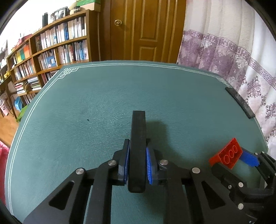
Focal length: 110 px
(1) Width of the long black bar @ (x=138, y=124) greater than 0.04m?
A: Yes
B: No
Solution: B
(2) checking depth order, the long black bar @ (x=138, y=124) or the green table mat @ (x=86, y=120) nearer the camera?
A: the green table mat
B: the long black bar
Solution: B
